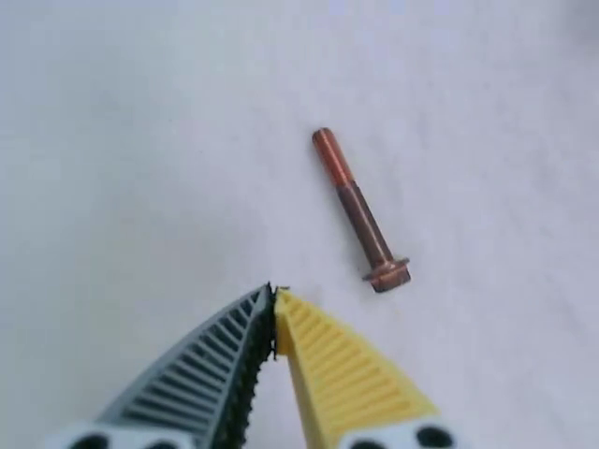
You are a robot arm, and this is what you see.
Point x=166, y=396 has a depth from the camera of 8.6 centimetres.
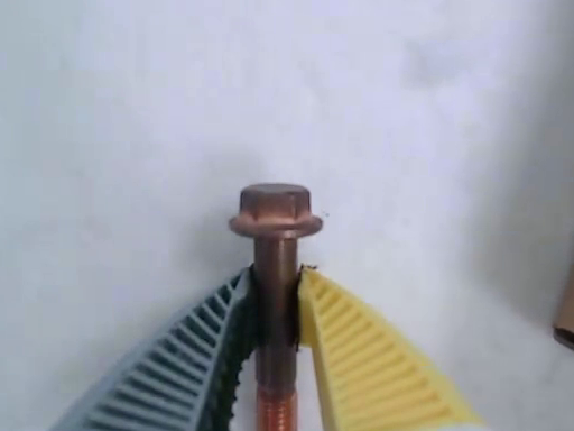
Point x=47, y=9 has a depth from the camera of 13.7 centimetres.
